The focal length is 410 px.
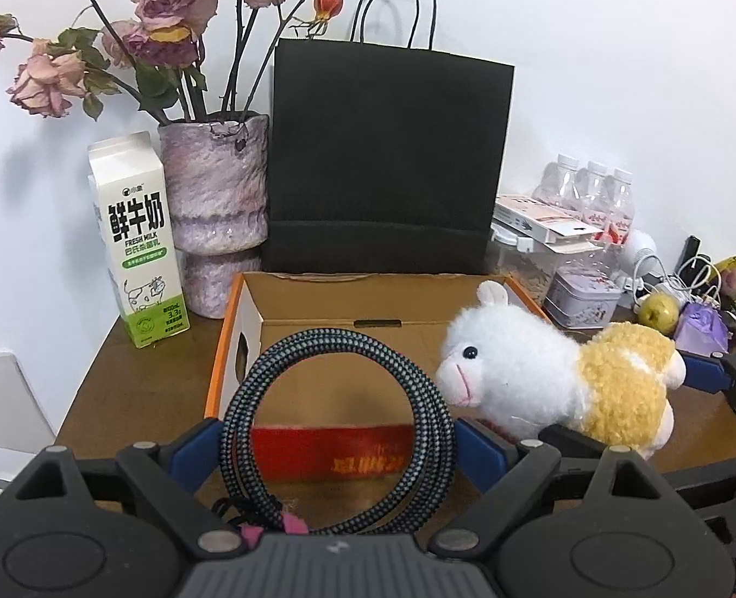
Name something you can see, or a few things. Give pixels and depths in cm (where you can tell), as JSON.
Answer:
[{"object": "open cardboard box", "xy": [342, 299], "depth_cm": 46.7}, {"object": "black paper bag", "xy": [385, 163], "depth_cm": 41.1}, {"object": "coiled black braided cable", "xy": [429, 413]}, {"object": "tin", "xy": [586, 293], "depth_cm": 50.1}, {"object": "green apple", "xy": [660, 309], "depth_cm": 50.3}, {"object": "milk carton", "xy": [138, 244], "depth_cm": 36.1}]

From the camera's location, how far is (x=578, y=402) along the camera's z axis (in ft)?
0.46

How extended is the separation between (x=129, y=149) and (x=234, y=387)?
261 millimetres

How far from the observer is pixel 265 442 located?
0.26 metres

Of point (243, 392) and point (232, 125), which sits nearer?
point (243, 392)

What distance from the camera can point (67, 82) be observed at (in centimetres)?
22.5

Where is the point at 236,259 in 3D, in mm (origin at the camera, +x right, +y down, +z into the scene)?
(-148, -46, 440)

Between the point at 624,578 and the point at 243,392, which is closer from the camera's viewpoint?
the point at 624,578

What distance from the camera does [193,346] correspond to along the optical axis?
422 millimetres

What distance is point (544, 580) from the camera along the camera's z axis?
4.5 cm

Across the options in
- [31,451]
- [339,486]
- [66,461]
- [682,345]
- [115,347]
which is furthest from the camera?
[31,451]

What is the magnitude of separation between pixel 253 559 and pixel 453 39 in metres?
0.56

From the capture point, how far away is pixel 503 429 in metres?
0.16

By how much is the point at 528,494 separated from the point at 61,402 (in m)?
0.88

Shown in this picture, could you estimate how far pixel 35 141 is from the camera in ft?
1.32

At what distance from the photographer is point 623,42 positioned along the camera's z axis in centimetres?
44.2

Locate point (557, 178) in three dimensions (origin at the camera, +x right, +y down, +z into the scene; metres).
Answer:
(0.283, -0.181, 0.539)

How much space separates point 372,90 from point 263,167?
0.465 ft
